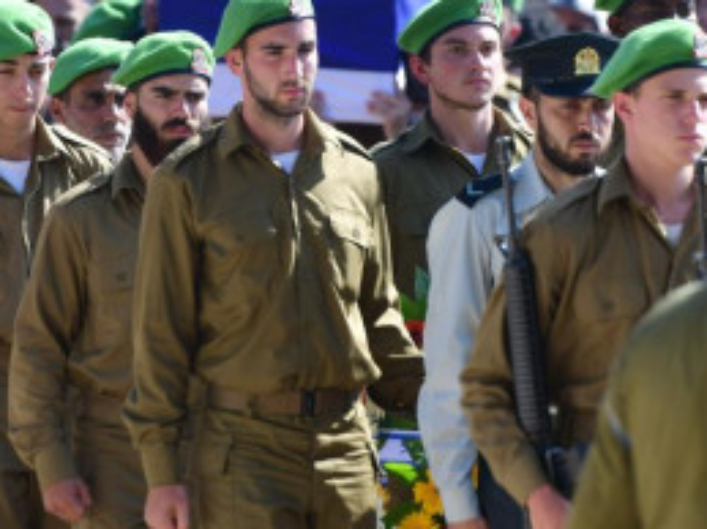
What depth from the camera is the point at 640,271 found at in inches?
528

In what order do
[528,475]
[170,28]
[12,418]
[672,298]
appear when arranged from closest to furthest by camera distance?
[672,298], [528,475], [12,418], [170,28]

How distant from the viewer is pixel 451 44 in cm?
1639

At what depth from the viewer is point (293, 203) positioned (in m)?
14.9

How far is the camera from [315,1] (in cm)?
1992

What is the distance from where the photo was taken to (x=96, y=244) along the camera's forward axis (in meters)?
15.7

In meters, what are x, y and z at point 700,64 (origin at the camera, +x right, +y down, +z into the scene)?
(0.79, -0.46, 13.57)

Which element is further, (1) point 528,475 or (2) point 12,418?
(2) point 12,418

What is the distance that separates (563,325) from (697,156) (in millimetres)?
519

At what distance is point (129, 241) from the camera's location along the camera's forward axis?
15705mm

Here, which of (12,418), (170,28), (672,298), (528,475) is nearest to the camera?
(672,298)

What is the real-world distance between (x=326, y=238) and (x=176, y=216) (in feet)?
1.29

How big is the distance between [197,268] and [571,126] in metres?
1.00

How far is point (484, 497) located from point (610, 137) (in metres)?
2.14

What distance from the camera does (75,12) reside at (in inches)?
999

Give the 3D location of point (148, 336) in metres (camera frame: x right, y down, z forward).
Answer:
(-0.50, 0.18, 14.64)

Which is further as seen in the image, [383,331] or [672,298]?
[383,331]

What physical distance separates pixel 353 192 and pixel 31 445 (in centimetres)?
110

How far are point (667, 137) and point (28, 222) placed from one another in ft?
12.6

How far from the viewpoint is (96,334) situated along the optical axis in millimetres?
15748

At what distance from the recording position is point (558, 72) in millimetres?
14881

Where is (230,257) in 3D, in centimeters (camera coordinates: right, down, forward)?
(-30, -2, 1471)

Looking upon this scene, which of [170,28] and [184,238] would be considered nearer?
[184,238]
